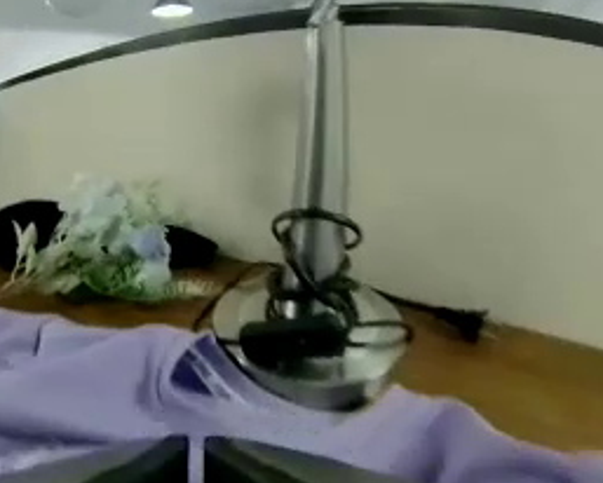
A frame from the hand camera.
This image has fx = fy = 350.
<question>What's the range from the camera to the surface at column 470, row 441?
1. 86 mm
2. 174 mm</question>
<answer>2.</answer>
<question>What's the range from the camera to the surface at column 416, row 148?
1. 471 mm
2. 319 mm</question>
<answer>2.</answer>
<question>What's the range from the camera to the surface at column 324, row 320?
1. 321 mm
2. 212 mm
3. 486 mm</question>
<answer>2.</answer>
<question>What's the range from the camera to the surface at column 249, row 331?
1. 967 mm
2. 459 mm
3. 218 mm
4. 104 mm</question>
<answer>3.</answer>
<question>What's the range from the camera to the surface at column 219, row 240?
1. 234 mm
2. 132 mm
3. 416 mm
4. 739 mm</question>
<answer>3.</answer>
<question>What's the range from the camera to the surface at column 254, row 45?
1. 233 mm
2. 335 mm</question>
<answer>2.</answer>
